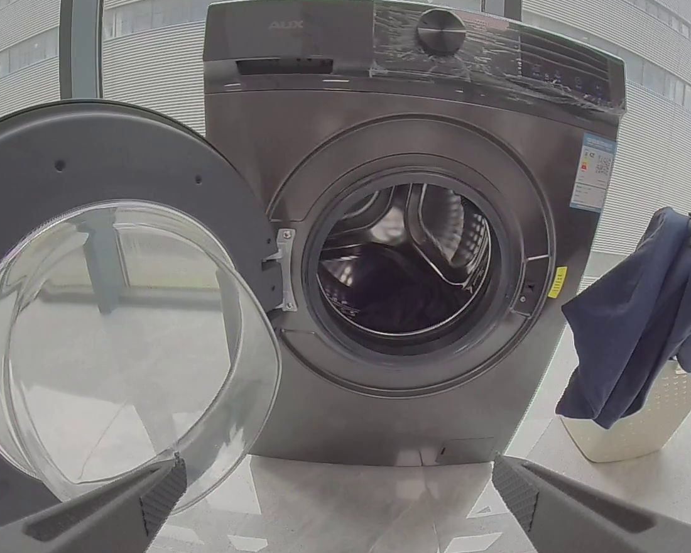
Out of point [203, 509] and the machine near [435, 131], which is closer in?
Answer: The machine near [435, 131] is closer to the camera.
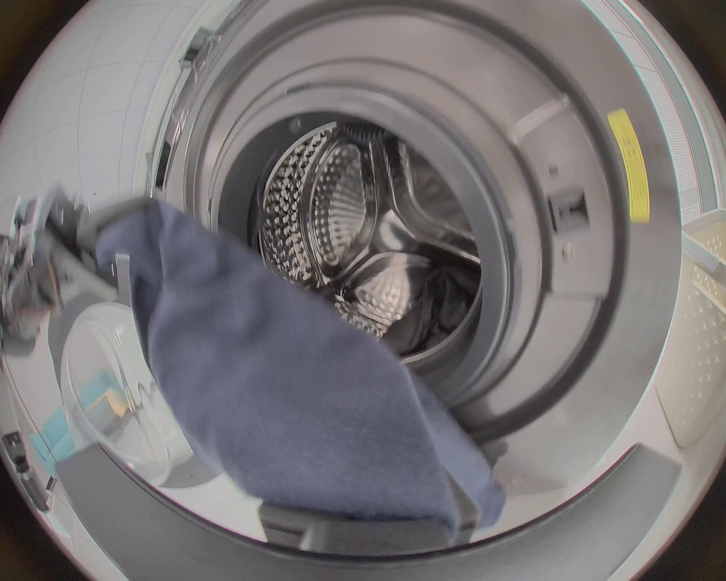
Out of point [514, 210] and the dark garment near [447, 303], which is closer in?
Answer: Point [514, 210] is closer to the camera.
